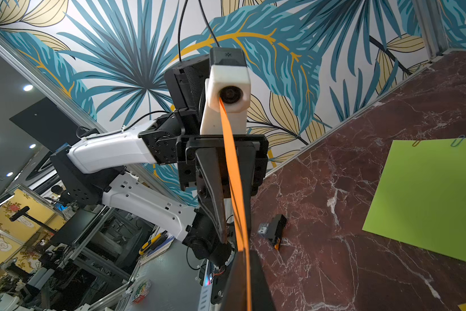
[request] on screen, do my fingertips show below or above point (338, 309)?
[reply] In the 2D image, the fingertips are above point (338, 309).
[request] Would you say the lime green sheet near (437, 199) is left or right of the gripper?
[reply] For the lime green sheet near (437, 199), it's right.
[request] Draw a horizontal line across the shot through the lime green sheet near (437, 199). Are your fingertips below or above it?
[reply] In the shot, the fingertips are below the lime green sheet near (437, 199).
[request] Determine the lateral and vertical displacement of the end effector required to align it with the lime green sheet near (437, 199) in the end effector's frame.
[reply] Go 30.6 centimeters right and 11.3 centimeters down.
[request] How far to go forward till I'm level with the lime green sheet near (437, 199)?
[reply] 18.2 centimeters along the approach axis.
